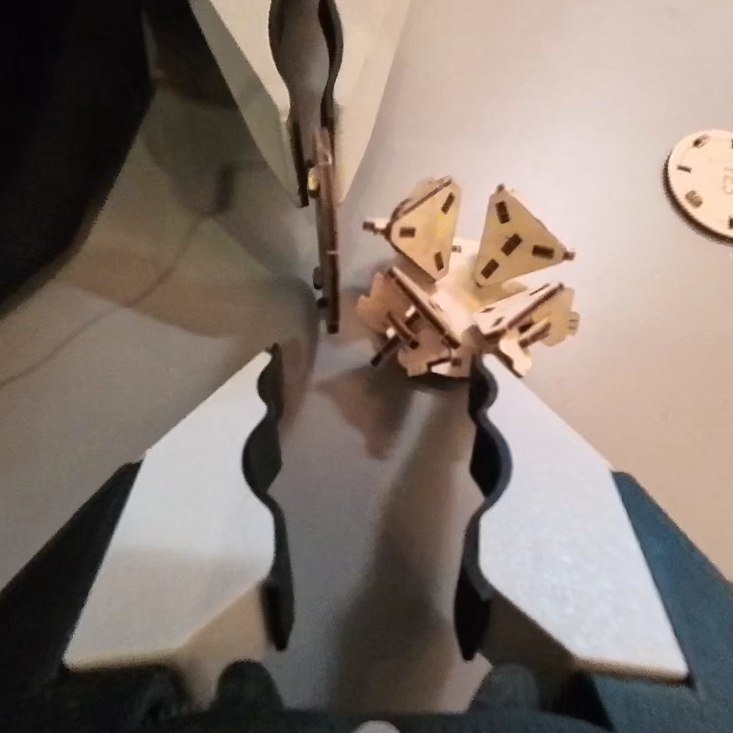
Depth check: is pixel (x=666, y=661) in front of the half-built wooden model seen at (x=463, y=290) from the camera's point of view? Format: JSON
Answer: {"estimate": true}
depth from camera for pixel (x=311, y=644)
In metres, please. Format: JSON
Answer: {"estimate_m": 0.135}
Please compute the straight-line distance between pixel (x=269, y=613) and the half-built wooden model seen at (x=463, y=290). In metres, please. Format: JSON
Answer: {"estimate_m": 0.106}
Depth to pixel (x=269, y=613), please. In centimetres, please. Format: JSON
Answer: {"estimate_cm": 7.0}
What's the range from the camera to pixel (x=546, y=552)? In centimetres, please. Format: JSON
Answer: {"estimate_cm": 7.3}
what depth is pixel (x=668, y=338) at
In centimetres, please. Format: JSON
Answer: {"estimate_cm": 18.1}
